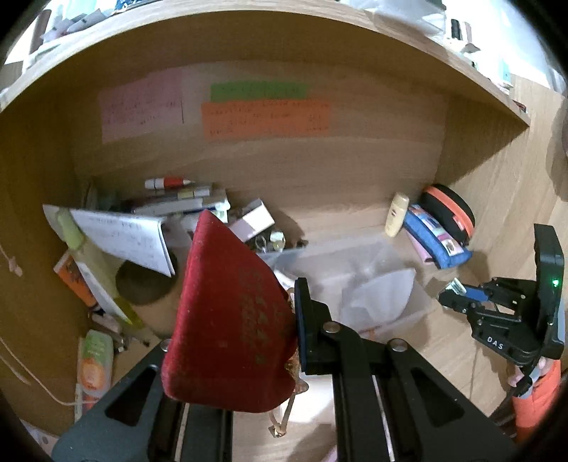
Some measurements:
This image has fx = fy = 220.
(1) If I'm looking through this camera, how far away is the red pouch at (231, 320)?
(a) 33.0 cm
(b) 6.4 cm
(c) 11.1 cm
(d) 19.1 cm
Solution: (b) 6.4 cm
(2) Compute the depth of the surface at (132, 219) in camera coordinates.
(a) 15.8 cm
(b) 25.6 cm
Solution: (a) 15.8 cm
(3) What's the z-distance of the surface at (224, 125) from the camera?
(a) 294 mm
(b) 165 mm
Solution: (a) 294 mm
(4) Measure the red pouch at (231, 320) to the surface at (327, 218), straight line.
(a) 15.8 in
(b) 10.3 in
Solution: (a) 15.8 in
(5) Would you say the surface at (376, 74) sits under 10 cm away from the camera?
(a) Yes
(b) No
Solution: (b) No
